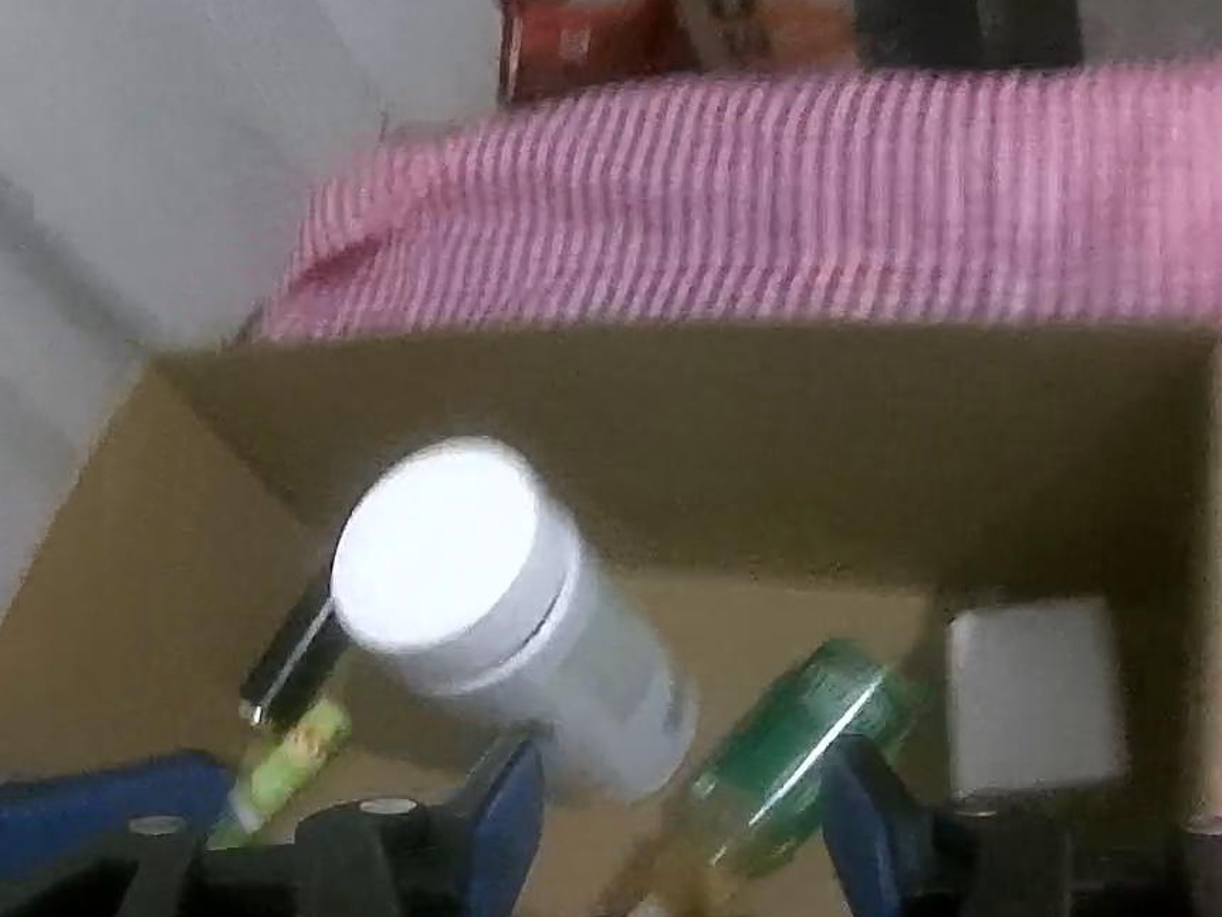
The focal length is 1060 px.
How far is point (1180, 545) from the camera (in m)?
0.227
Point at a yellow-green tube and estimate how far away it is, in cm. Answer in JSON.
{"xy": [290, 768], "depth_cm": 31.3}
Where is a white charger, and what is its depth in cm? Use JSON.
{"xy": [1035, 697], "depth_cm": 24.0}
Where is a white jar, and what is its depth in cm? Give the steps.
Position in the image: (496, 619)
Endpoints: (434, 707), (601, 563)
Size in the image = sqrt((601 - 434)^2 + (707 - 563)^2) = 221 px
Actual size: about 4.7 cm
Depth = focal length * actual size / size in the image = 1060 * 4.7 / 221 = 22.5 cm
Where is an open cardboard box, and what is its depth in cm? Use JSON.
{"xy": [737, 392], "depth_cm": 23.2}
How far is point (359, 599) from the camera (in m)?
0.219
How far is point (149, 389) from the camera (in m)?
0.297
